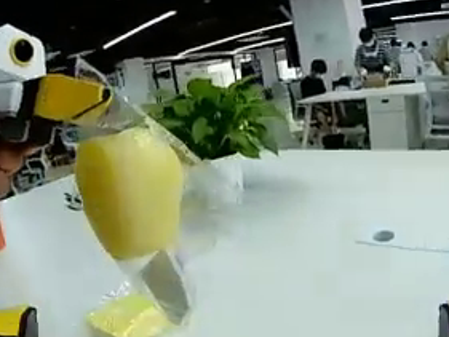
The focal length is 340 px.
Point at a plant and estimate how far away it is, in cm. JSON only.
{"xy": [216, 120], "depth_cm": 78.2}
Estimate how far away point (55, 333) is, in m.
0.416
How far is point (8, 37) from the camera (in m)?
0.230
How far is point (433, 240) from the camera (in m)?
0.490
